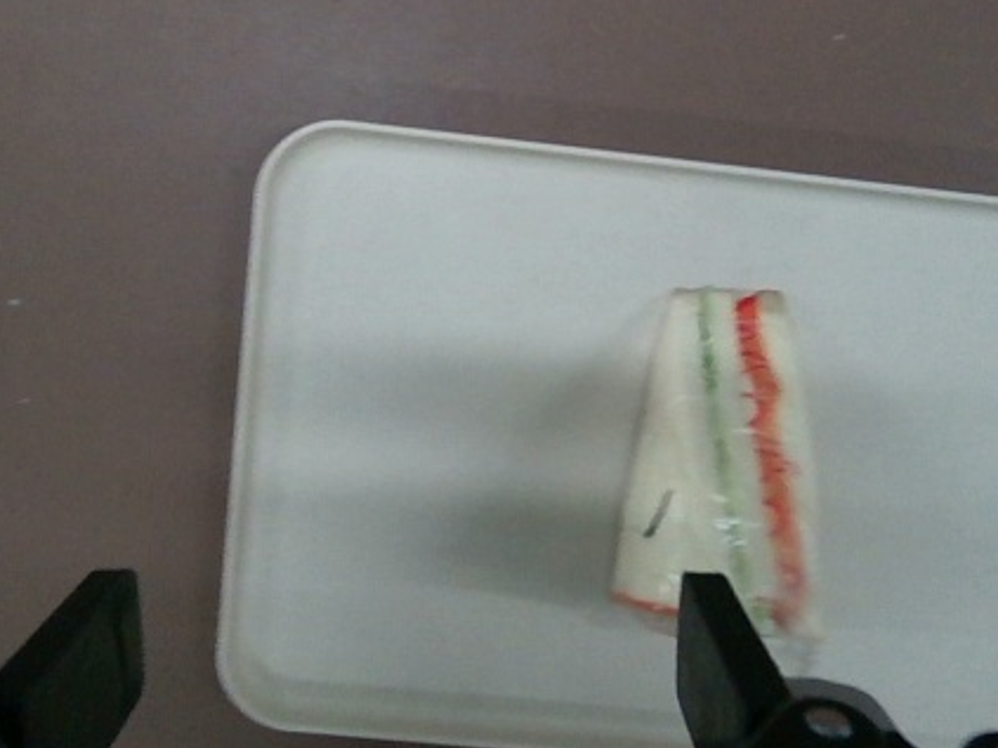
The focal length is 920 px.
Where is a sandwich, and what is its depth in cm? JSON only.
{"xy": [727, 456], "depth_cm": 38.1}
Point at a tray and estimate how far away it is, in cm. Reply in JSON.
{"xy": [435, 305], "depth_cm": 39.1}
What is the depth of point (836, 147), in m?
0.390
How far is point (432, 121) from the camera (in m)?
0.385
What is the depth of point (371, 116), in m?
0.384
